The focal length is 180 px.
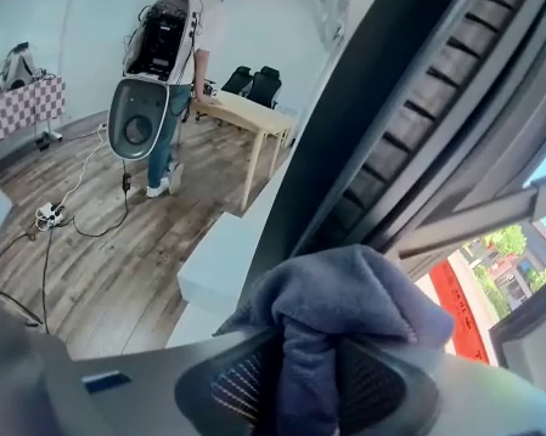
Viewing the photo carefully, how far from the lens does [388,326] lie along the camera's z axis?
68mm

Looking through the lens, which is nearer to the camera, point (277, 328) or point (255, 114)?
point (277, 328)

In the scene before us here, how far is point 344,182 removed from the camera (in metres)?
0.069

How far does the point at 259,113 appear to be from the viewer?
139.5 cm

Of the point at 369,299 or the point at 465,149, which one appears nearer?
the point at 465,149

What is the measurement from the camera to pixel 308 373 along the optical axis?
78mm

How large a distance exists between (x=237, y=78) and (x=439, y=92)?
3.593 m

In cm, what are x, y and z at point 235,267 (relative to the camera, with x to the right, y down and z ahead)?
(-17.0, 21.6, 80.0)

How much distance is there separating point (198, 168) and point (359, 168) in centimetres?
208.7

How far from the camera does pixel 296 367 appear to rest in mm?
81

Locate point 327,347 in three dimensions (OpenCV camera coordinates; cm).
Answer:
(2.7, 6.9, 8.1)

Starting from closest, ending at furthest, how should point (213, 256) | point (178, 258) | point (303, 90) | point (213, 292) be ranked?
point (213, 292) < point (213, 256) < point (178, 258) < point (303, 90)

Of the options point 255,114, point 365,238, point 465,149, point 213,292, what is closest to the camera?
point 465,149

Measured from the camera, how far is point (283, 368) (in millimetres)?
85

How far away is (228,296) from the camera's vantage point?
27.66 inches

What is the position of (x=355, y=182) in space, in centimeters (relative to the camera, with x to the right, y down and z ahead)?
(3.3, -1.5, 6.9)

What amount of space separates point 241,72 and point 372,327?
11.850 feet

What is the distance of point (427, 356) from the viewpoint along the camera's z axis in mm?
43

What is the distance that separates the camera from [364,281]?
8.2 cm

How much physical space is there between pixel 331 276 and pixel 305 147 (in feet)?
0.222

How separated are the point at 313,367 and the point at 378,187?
96mm

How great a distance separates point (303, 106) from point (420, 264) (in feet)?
10.882

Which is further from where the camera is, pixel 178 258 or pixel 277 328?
pixel 178 258
